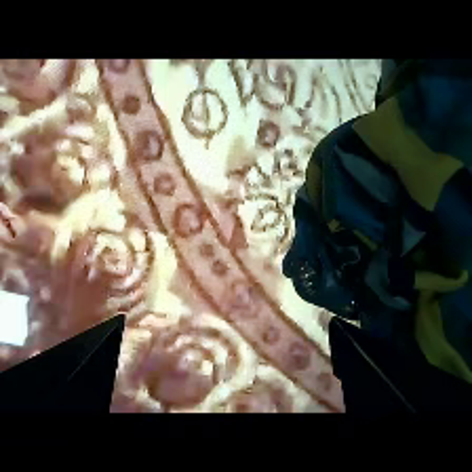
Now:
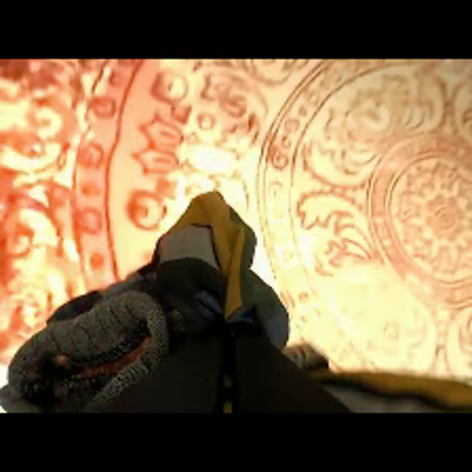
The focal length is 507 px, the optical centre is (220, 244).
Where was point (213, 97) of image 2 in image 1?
out of view
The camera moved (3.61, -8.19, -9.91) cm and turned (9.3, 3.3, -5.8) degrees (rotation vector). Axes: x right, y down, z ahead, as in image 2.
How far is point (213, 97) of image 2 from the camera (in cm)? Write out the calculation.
In image 1: out of view, so can't triangulate
Depth ≈ 44.4 cm
